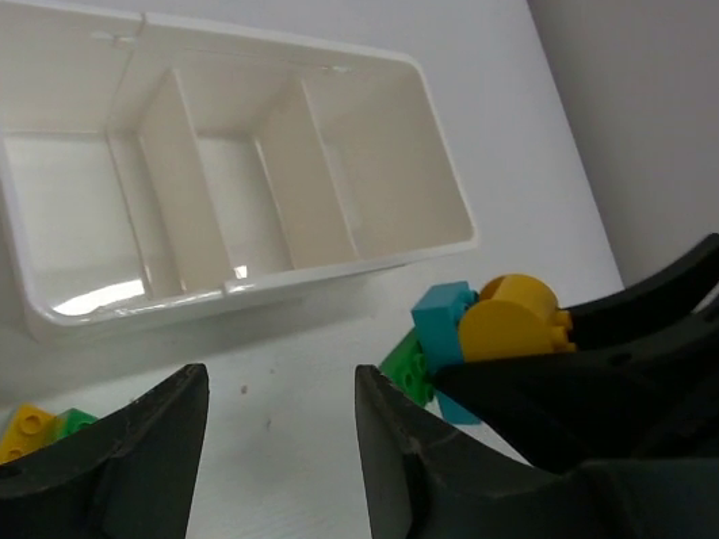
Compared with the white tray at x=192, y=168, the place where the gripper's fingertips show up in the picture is lower.
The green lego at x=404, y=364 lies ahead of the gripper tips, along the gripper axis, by 52 mm.
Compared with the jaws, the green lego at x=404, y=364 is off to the right.
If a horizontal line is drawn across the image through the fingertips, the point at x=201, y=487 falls below it.
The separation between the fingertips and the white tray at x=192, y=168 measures 173 mm.
